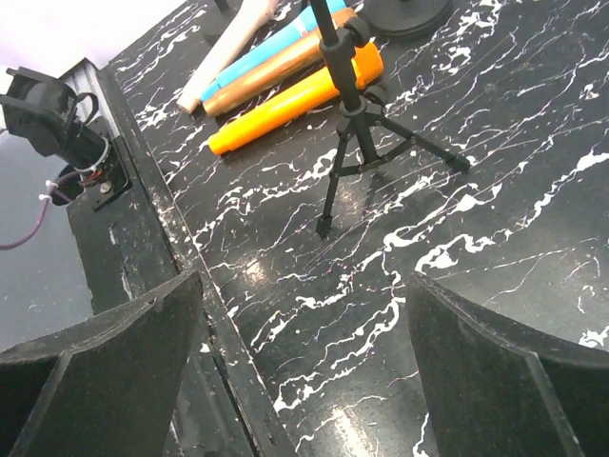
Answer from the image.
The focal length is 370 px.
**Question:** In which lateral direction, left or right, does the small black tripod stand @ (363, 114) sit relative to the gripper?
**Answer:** Right

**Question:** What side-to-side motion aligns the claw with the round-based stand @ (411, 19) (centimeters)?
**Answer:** Right 13.3 cm

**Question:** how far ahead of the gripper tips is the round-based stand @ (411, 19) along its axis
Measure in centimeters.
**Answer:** 41.8 cm

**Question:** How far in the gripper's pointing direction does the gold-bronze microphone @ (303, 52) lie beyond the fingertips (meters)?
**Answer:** 0.409 m

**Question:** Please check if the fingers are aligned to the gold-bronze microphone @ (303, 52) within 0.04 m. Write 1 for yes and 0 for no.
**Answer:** 0

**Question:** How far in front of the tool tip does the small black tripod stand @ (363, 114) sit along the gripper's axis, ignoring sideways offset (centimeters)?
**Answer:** 19.9 cm

